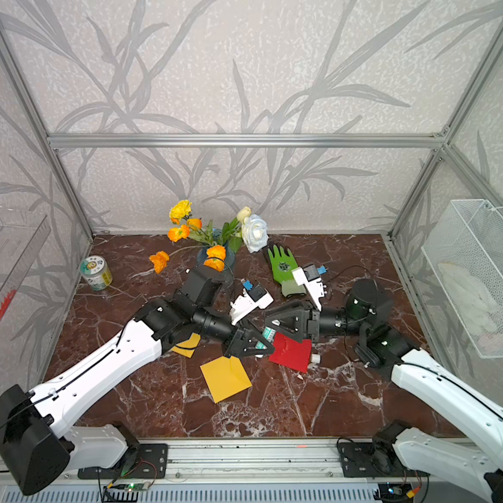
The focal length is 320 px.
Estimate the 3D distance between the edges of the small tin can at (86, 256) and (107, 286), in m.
0.119
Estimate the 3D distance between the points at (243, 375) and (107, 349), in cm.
50.2
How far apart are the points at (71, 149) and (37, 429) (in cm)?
86.6
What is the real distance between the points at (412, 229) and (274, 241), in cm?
50.5
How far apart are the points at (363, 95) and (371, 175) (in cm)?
28.8
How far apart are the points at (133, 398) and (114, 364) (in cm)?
44.7
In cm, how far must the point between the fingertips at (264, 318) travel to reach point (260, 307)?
4.9
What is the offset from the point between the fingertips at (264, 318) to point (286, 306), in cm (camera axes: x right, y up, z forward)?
4.8, 2.3, 1.9
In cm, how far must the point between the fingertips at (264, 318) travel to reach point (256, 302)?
6.1
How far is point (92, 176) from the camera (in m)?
1.075
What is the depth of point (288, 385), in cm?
87.0
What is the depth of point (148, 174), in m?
1.071
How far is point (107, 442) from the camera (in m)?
0.587
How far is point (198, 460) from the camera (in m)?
0.766
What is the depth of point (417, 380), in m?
0.509
